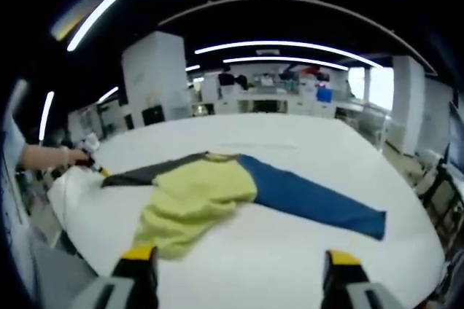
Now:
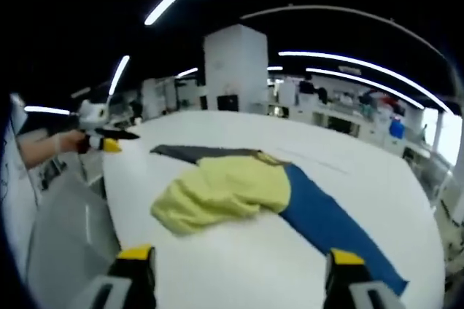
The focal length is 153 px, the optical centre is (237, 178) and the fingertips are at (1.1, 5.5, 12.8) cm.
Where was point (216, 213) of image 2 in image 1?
[200, 223]
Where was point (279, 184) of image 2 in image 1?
[240, 176]
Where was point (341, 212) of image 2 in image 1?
[303, 181]
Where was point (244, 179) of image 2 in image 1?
[208, 182]
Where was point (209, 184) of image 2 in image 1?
[178, 199]
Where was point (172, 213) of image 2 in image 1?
[158, 240]
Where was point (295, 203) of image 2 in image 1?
[262, 188]
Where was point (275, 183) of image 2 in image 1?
[236, 176]
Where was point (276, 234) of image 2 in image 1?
[260, 220]
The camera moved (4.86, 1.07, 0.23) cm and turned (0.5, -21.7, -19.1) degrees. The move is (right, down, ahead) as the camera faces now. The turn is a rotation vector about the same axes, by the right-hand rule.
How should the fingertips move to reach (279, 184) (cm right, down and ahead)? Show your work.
In image 1: (240, 176)
Lens distortion: too large to triangulate
Depth by eye ≈ 36.0 cm
Right of the camera ≈ 10.1 cm
Down from the camera ≈ 1.3 cm
From the fingertips = (right, down, depth) − fingertips = (10.1, 1.3, 36.0) − (1.1, 5.5, 12.8) = (9.0, -4.2, 23.2) cm
If I closed now, would that point be between the fingertips? no
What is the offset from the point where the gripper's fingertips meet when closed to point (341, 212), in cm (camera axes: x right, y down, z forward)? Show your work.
In image 1: (303, 181)
Lens distortion: too large to triangulate
Depth by eye ≈ 27.2 cm
Right of the camera ≈ 22.6 cm
Down from the camera ≈ 7.3 cm
From the fingertips = (right, down, depth) − fingertips = (22.6, 7.3, 27.2) − (1.1, 5.5, 12.8) = (21.5, 1.8, 14.4) cm
If I closed now, would that point be between the fingertips? no
